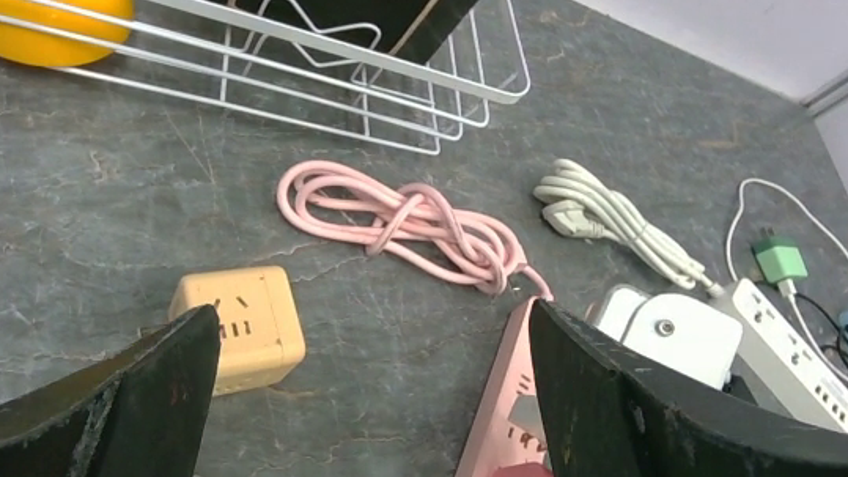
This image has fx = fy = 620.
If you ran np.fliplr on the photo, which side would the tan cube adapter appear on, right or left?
right
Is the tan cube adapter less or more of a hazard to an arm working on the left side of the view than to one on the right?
more
